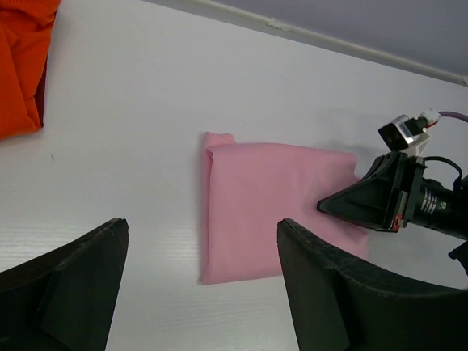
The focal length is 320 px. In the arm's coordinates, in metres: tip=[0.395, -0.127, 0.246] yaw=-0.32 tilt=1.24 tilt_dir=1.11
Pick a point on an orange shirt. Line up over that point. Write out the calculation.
Orange shirt: pixel (4, 27)
Going straight down, the gripper lands at: (135, 264)
Gap right in the picture ~ -0.155 m
Gap up in the picture ~ 0.222 m
Picture right, in the arm's axes = (cos(yaw), sin(yaw)) = (cos(-0.32), sin(-0.32)) = (0.949, -0.315)
Picture up, in the arm's axes = (-sin(yaw), cos(yaw)) = (0.315, 0.949)
Move = gap right * picture right + gap up * picture up = -0.155 * (0.949, -0.315) + 0.222 * (0.315, 0.949) = (-0.077, 0.260) m
Target = tip + move = (0.395, -0.127) + (-0.077, 0.260) = (0.318, 0.133) m
Distance to move = sqrt((-0.077)**2 + 0.260**2) = 0.271 m
Lined up already (within 0.02 m)? 0.271 >= 0.02, so no
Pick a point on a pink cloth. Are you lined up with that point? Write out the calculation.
Pink cloth: pixel (259, 184)
Going straight down, the gripper lands at: (135, 264)
Gap right in the picture ~ 0.145 m
Gap up in the picture ~ 0.102 m
Picture right, in the arm's axes = (cos(yaw), sin(yaw)) = (cos(-0.32), sin(-0.32)) = (0.949, -0.315)
Picture up, in the arm's axes = (-sin(yaw), cos(yaw)) = (0.315, 0.949)
Move = gap right * picture right + gap up * picture up = 0.145 * (0.949, -0.315) + 0.102 * (0.315, 0.949) = (0.170, 0.051) m
Target = tip + move = (0.395, -0.127) + (0.170, 0.051) = (0.565, -0.076) m
Distance to move = sqrt(0.170**2 + 0.051**2) = 0.177 m
Lined up (within 0.02 m)? 0.177 >= 0.02, so no
